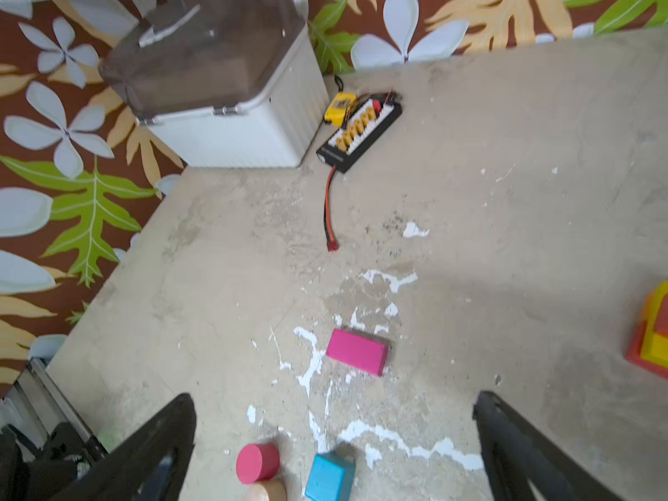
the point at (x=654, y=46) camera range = 34.0 centimetres
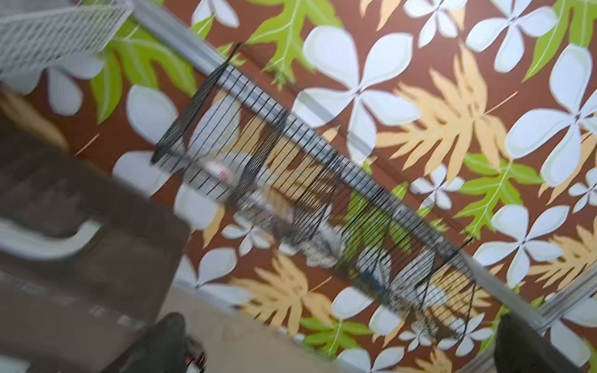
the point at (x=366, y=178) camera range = 55.2 centimetres
